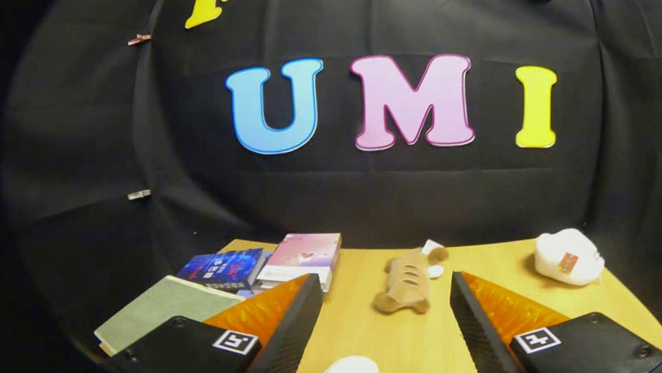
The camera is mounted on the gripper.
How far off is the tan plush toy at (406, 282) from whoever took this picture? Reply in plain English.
In camera coordinates, the tan plush toy at (406, 282) has a depth of 492 mm.

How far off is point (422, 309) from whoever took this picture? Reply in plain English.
In camera coordinates, point (422, 309) has a depth of 452 mm.

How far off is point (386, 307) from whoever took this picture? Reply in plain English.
In camera coordinates, point (386, 307) has a depth of 463 mm.

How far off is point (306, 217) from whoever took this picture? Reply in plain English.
In camera coordinates, point (306, 217) has a depth of 871 mm.

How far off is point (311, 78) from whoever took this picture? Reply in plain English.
In camera coordinates, point (311, 78) has a depth of 742 mm.

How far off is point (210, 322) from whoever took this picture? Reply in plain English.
In camera coordinates, point (210, 322) has a depth of 96 mm.

